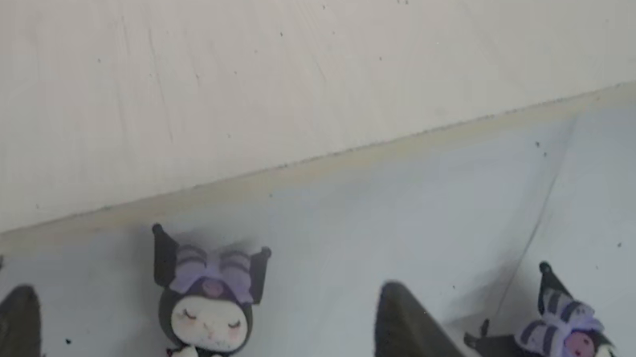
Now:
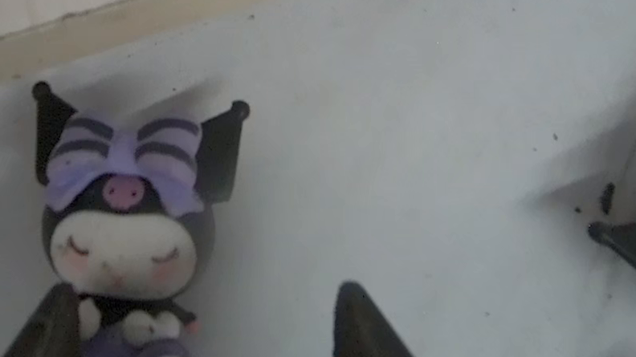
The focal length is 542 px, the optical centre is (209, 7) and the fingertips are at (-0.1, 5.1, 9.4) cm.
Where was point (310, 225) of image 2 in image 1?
[306, 324]
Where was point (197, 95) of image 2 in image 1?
[246, 242]
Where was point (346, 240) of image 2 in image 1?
[327, 335]
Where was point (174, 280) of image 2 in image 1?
[237, 340]
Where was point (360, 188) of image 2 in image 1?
[335, 305]
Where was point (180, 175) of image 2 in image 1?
[244, 280]
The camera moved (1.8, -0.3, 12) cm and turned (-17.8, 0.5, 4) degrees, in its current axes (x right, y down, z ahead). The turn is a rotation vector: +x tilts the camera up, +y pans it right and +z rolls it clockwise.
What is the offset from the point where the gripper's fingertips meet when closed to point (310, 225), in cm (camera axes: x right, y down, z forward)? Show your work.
In image 1: (306, 324)
Lens distortion: small, but non-square pixels can throw off triangulation
Depth by eye: about 13.6 cm
Right of the camera: about 2.5 cm
Down from the camera: about 5.1 cm
Offset = (right, down, depth) - fingertips = (2.5, 5.1, 13.6) - (-0.1, 5.1, 9.4) = (2.6, 0.0, 4.2) cm
Between the fingers? no
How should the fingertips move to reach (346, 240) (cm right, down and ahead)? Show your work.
In image 1: (327, 335)
Lens distortion: small, but non-square pixels can throw off triangulation
Depth by eye: about 13.5 cm
Right of the camera: about 3.4 cm
Down from the camera: about 5.4 cm
Offset = (right, down, depth) - fingertips = (3.4, 5.4, 13.5) - (-0.1, 5.1, 9.4) = (3.5, 0.3, 4.1) cm
Between the fingers? no
